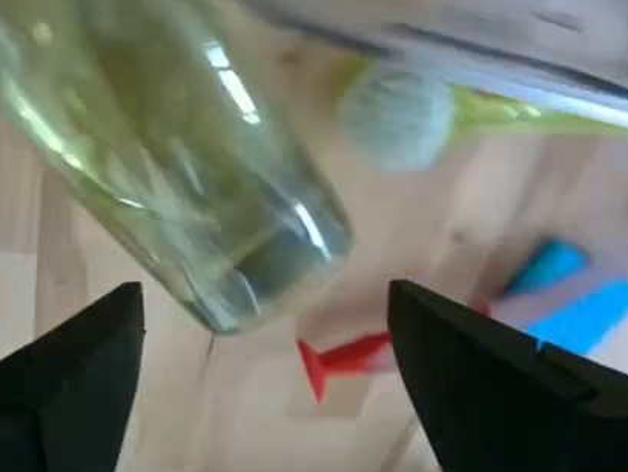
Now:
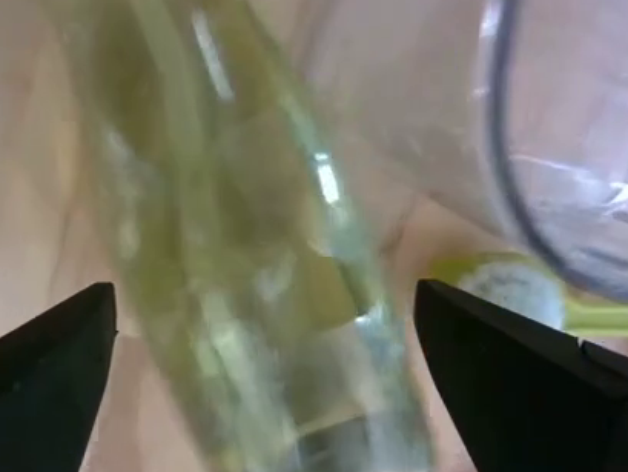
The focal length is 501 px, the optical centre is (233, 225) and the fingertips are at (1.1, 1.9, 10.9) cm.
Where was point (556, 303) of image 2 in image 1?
[447, 110]
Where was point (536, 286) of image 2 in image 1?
[425, 99]
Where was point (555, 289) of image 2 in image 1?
[443, 100]
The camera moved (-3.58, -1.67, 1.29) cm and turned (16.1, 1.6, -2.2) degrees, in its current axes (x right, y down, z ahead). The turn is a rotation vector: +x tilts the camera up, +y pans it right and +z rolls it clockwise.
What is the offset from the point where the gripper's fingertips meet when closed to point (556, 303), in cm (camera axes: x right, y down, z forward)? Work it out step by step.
Match in image 1: (447, 110)
Lens distortion: small
With the camera's turn undone = (447, 110) rotated by (-16.1, -1.6, 2.2) degrees = (428, 261)
Parallax in x = 428 − 556 = -128 px
Pixels from centre = 428 − 233 = 195 px
Depth = (focal length × move right − pixels from centre × move ahead) ÷ parallax = (501 × (-3.58) − 195 × 1.29) ÷ (-128) = (-1793.58 − 251.55) ÷ (-128) = -2045.13 ÷ (-128) = 16.0 cm
Right of the camera ≈ 10.5 cm
Down from the camera ≈ 2.5 cm
From the fingertips = (right, down, depth) − fingertips = (10.5, 2.5, 16.0) − (1.1, 1.9, 10.9) = (9.4, 0.6, 5.1) cm
Between the fingers? no
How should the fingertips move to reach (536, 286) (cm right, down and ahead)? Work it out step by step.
Match in image 1: (425, 99)
Lens distortion: small
With the camera's turn undone = (425, 99) rotated by (-16.1, -1.6, 2.2) degrees = (406, 250)
Parallax in x = 406 − 536 = -130 px
Pixels from centre = 406 − 233 = 173 px
Depth = (focal length × move right − pixels from centre × move ahead) ÷ parallax = (501 × (-3.58) − 173 × 1.29) ÷ (-130) = (-1793.58 − 223.17) ÷ (-130) = -2016.75 ÷ (-130) = 15.5 cm
Right of the camera = (x − centre x) × depth ÷ focal length = (536 − 233) × 15.5 ÷ 501 = 9.4 cm
Down from the camera = (y − centre y) × depth ÷ focal length = (286 − 225) × 15.5 ÷ 501 = 1.9 cm
From the fingertips = (right, down, depth) − fingertips = (9.4, 1.9, 15.5) − (1.1, 1.9, 10.9) = (8.3, 0.0, 4.6) cm
Between the fingers? no
